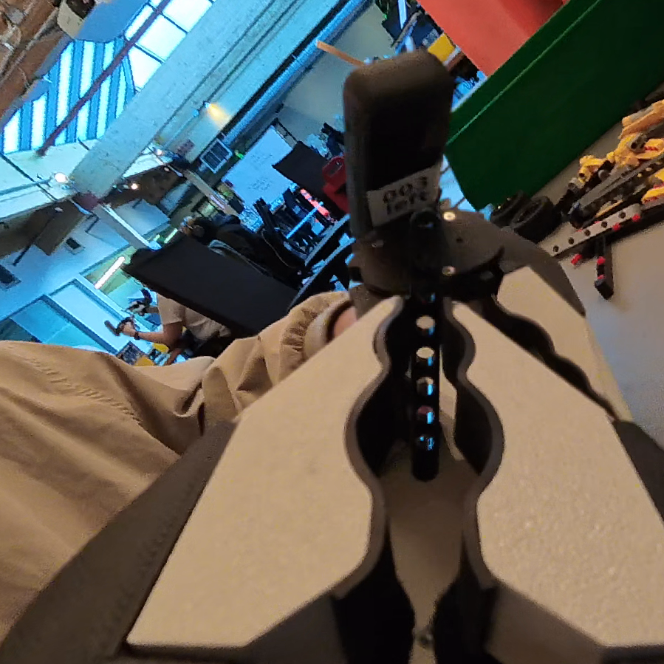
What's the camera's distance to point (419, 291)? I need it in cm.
27.1 centimetres
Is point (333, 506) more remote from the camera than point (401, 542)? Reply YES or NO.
NO
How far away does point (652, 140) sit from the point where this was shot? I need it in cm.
45.3 centimetres
